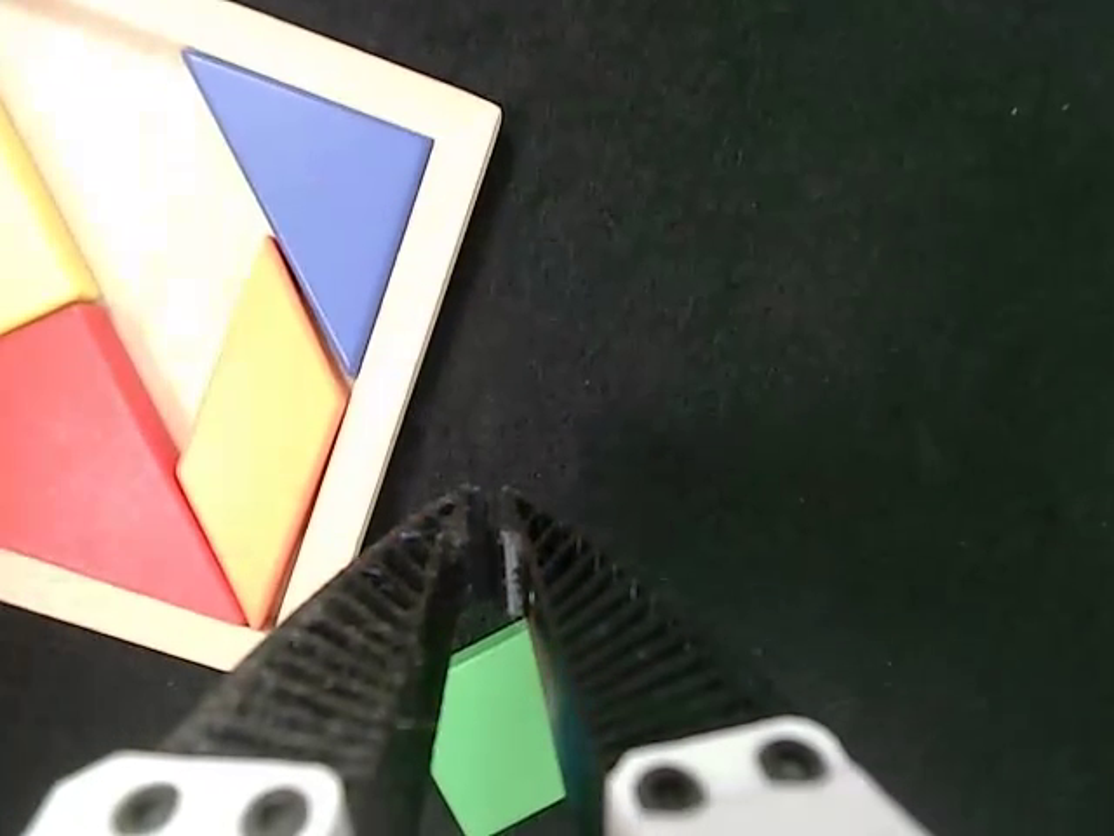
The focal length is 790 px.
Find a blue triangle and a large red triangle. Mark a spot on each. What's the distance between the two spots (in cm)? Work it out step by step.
Blue triangle: at (335, 173), depth ≈ 15.1 cm
Large red triangle: at (94, 505), depth ≈ 15.3 cm
Difference in the image plane ≈ 7.9 cm
Depth difference = 15.3 - 15.1 = 0.2 cm
Straight-line distance = √(difference in the image plane² + depth difference²) = √(7.9² + 0.2²) = 7.9 cm
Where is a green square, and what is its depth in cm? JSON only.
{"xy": [496, 774], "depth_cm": 16.1}
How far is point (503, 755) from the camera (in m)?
0.161
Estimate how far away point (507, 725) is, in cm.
16.0
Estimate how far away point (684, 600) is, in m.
0.168
